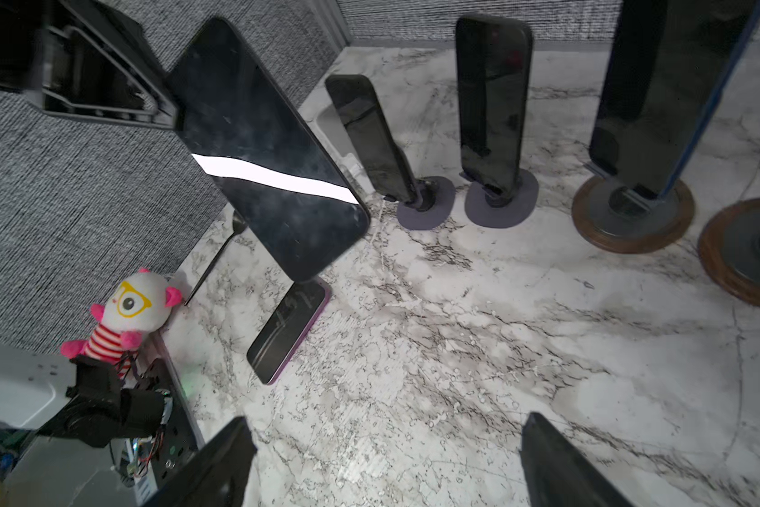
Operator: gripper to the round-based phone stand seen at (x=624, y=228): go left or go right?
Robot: Right
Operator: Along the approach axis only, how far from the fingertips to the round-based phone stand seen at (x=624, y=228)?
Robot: About 20.6 cm
